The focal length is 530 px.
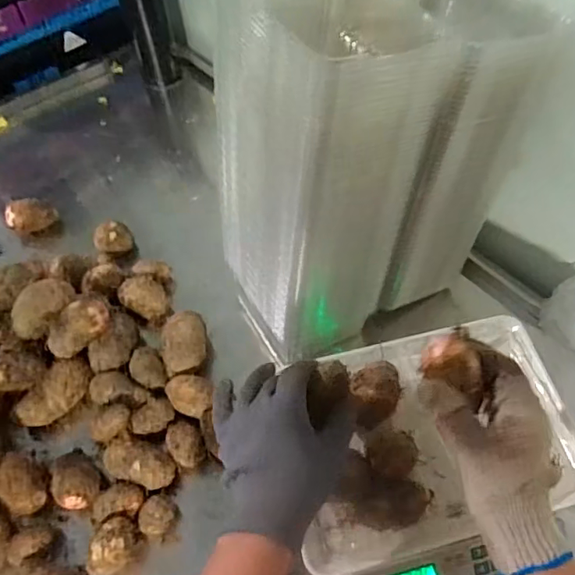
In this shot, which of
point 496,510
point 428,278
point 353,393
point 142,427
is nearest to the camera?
point 496,510

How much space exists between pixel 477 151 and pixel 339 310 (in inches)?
8.64

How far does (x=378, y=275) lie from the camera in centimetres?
58.0

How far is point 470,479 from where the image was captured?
33.2cm

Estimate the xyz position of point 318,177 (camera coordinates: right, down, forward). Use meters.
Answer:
(0.028, -0.085, 0.432)

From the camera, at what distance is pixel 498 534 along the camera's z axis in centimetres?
31.6

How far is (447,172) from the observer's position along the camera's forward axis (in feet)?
1.715

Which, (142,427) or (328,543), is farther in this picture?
(142,427)

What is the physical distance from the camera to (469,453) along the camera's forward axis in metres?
0.335

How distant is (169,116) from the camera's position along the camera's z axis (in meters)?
1.017

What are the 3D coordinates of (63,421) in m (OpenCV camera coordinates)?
(-0.245, 0.153, 0.624)

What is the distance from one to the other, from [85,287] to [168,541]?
1.055 feet

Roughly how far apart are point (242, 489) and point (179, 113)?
2.625ft

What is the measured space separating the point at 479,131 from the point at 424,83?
0.356 feet

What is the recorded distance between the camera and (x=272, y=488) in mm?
355

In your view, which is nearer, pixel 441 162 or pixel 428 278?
pixel 441 162

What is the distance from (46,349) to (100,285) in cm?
9.9

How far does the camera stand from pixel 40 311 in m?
0.618

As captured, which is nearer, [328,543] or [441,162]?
[328,543]

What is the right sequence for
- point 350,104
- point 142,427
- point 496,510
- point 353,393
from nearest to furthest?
point 496,510 < point 350,104 < point 353,393 < point 142,427

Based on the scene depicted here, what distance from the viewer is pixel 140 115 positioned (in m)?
1.101

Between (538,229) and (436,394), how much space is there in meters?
0.428

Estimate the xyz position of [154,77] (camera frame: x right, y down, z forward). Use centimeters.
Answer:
(-21.2, -34.4, 96.9)
